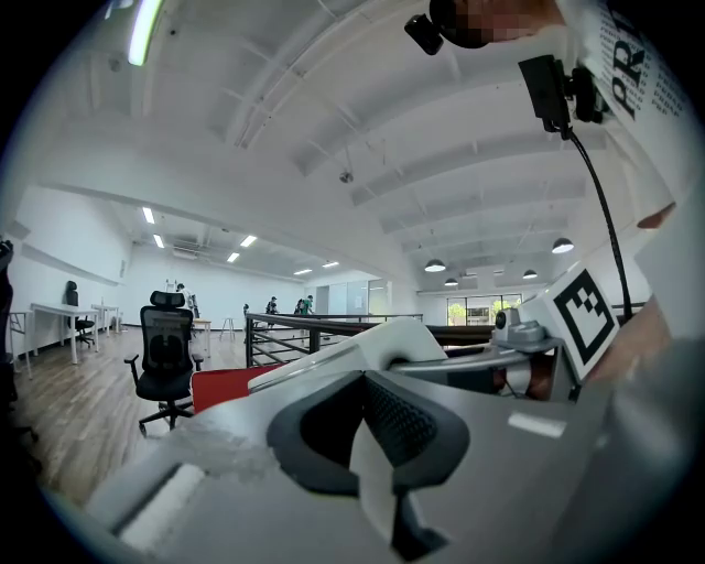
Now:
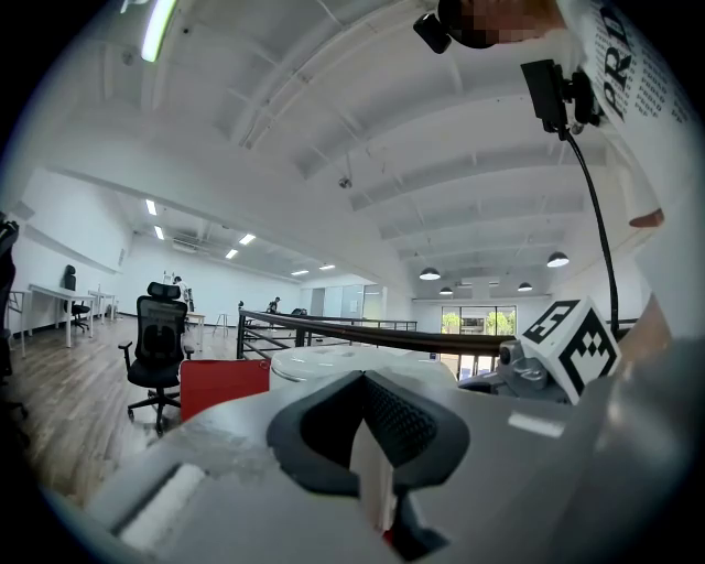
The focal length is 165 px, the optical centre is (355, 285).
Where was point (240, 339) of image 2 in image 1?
[249, 343]
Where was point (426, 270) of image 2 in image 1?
[431, 262]
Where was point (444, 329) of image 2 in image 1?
[450, 321]
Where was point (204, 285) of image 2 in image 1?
[207, 291]
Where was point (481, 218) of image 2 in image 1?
[484, 207]
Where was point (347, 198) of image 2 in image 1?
[348, 193]
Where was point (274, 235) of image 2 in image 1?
[276, 235]
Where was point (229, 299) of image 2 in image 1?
[234, 302]
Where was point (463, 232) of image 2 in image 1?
[466, 222]
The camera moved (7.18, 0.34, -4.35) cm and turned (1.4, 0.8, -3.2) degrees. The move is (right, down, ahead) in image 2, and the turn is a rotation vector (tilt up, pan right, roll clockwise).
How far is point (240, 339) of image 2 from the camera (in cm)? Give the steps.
Match in image 1: (249, 343)
Lens distortion: too large to triangulate
Depth by eye: about 185.1 cm
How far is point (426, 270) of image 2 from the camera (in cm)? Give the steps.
Match in image 1: (431, 262)
Lens distortion: small
Without the rotation = (431, 262) rotated by (-1.4, -0.8, 3.2) degrees = (429, 270)
Disparity in x = 429 - 426 = 3 px, too small to triangulate
Depth by eye: about 378.8 cm
